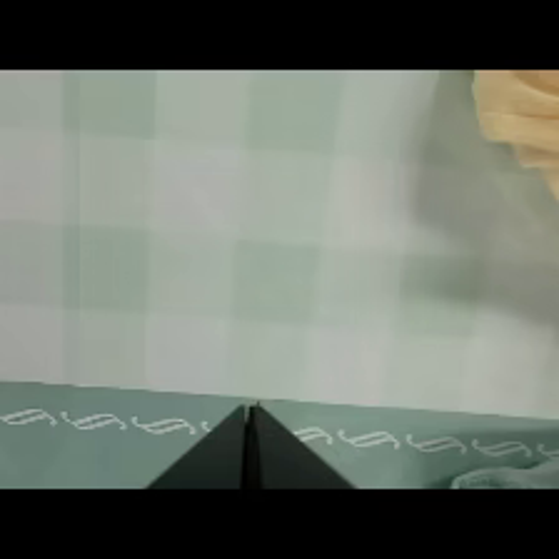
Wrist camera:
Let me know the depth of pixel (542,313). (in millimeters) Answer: 299
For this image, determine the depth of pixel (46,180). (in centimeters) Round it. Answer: 27
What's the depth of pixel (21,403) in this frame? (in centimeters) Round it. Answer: 30
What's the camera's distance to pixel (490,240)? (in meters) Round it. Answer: 0.29
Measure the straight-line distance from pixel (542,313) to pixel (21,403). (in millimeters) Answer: 279
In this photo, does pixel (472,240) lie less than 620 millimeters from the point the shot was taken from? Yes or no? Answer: Yes
